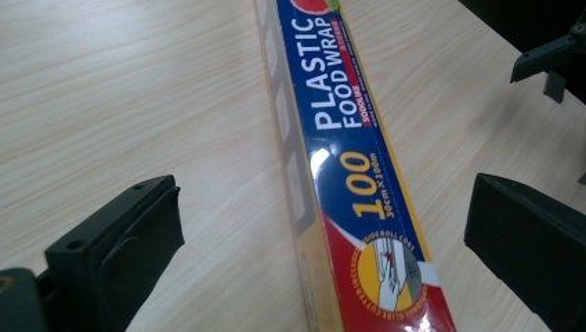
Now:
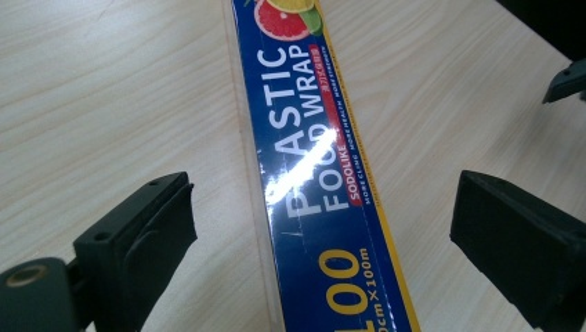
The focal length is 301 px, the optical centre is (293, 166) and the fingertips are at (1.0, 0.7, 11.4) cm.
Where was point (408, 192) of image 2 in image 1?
[403, 149]
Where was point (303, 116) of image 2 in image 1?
[327, 65]
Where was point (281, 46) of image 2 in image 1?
[309, 17]
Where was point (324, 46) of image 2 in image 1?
[341, 20]
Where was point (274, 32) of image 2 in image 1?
[303, 8]
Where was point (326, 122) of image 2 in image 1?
[344, 70]
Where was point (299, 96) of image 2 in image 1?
[323, 51]
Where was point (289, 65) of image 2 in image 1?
[315, 31]
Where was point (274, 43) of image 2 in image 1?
[304, 15]
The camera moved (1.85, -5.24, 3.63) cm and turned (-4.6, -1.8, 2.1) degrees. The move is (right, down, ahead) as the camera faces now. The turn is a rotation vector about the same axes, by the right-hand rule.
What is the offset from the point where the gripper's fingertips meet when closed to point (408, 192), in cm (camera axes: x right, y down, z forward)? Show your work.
Same point in image 1: (403, 149)
Lens distortion: small
With the camera's turn undone = (403, 149) rotated by (4.6, 1.8, -2.1) degrees = (414, 120)
Disparity in y = 120 - 192 = -72 px
Pixels from centre = 120 - 166 = -46 px
Depth = (focal length * move down - pixels from centre * move ahead) / disparity = (301 * (-5.24) - (-46) * 3.63) / (-72) = (-1577.24 - (-166.98)) / (-72) = -1410.26 / (-72) = 19.6 cm
Right of the camera = (x - centre x) * depth / focal length = (408 - 293) * 19.6 / 301 = 7.5 cm
Down from the camera = (y - centre y) * depth / focal length = (192 - 166) * 19.6 / 301 = 1.7 cm
Offset = (right, down, depth) - fingertips = (7.5, 1.7, 19.6) - (1.0, 0.7, 11.4) = (6.5, 1.0, 8.2) cm
Between the fingers? no
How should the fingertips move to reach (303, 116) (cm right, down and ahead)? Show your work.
Same point in image 1: (327, 65)
Lens distortion: small
With the camera's turn undone = (327, 65) rotated by (4.6, 1.8, -2.1) degrees = (334, 35)
Disparity in y = 35 - 116 = -81 px
Pixels from centre = 35 - 166 = -131 px
Depth = (focal length * move down - pixels from centre * move ahead) / disparity = (301 * (-5.24) - (-131) * 3.63) / (-81) = (-1577.24 - (-475.53)) / (-81) = -1101.71 / (-81) = 13.6 cm
Right of the camera = (x - centre x) * depth / focal length = (303 - 293) * 13.6 / 301 = 0.5 cm
Down from the camera = (y - centre y) * depth / focal length = (116 - 166) * 13.6 / 301 = -2.3 cm
Offset = (right, down, depth) - fingertips = (0.5, -2.3, 13.6) - (1.0, 0.7, 11.4) = (-0.5, -3.0, 2.2) cm
Between the fingers? no
